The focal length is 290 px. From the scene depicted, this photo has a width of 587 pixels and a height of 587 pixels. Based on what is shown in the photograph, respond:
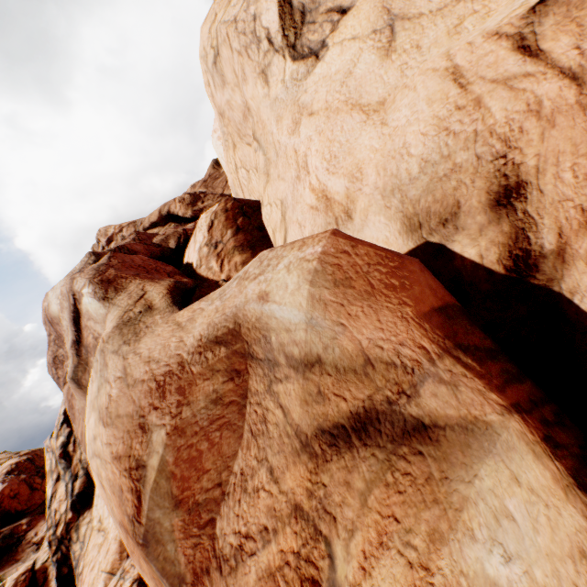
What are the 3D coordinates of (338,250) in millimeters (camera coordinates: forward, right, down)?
(3643, 563, -529)

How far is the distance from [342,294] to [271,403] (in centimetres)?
184

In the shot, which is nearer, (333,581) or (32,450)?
(333,581)

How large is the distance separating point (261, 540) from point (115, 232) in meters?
38.6

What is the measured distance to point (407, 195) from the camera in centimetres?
436

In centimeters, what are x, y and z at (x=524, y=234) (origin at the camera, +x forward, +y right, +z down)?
(337, 265, -68)

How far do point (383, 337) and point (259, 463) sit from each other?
2.46 m

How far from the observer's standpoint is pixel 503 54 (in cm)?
368

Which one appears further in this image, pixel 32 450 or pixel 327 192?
pixel 32 450

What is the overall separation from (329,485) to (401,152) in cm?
472

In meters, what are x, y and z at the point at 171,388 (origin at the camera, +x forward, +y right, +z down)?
(4.51, -1.88, 1.46)

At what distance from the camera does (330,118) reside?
19.4 feet

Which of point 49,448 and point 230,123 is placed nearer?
point 230,123

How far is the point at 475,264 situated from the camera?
12.0 ft

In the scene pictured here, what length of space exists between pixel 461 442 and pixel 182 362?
12.6 ft

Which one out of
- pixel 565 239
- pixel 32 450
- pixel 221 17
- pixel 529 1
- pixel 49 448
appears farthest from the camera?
pixel 32 450

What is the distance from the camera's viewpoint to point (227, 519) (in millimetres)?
3941

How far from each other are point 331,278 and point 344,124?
3785mm

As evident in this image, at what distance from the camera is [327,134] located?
582 cm

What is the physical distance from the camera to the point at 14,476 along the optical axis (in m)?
45.7

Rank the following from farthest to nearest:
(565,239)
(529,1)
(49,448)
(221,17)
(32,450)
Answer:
1. (32,450)
2. (49,448)
3. (221,17)
4. (529,1)
5. (565,239)

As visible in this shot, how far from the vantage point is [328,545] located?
10.9 ft

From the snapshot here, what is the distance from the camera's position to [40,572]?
13180mm
